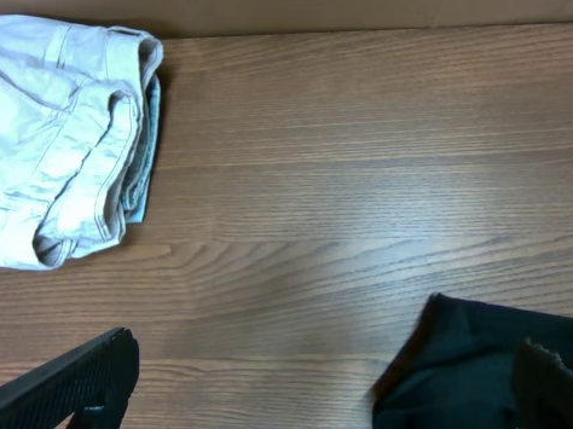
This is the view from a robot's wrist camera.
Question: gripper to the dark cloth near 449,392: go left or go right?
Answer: right

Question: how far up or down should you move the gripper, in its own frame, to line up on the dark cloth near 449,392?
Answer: down: 26.3 cm

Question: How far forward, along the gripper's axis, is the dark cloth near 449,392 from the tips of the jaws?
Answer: about 20.3 cm

